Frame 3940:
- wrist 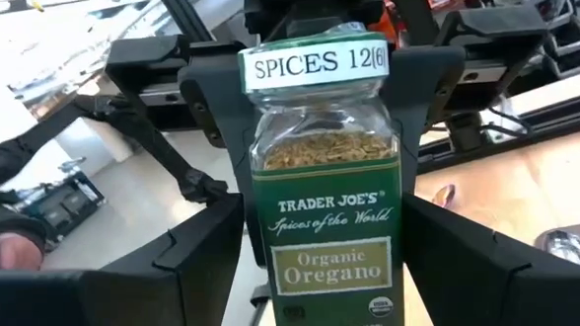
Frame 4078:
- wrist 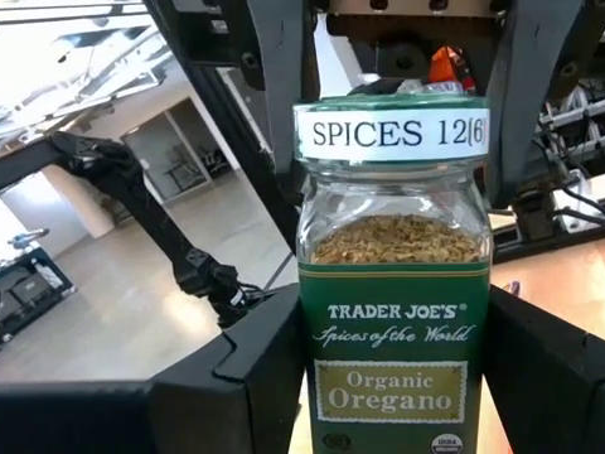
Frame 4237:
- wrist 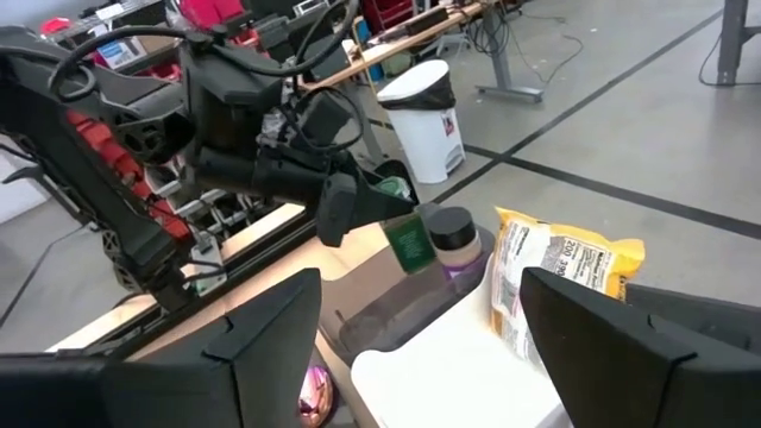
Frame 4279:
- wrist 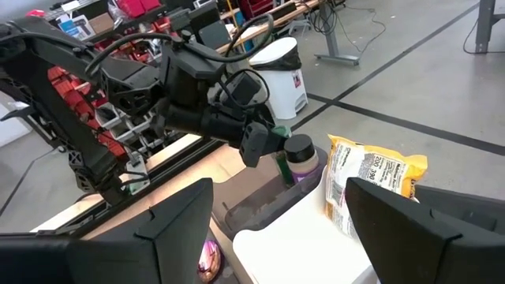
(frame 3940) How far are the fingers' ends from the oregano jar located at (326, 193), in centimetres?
2.3
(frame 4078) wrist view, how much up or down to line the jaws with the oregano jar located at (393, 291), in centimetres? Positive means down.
-1.4
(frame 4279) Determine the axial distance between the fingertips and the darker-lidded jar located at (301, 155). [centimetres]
24.5
